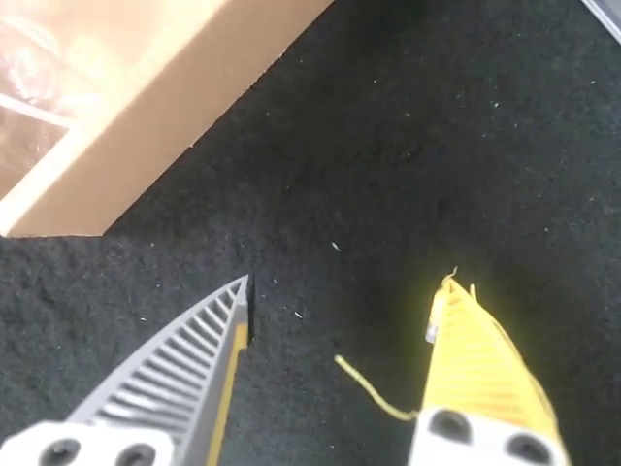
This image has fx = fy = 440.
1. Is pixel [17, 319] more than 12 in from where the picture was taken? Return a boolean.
False
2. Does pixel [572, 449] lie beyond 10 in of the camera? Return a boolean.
False
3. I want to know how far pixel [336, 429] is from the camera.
6.5 in
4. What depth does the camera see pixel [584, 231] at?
6.3 in
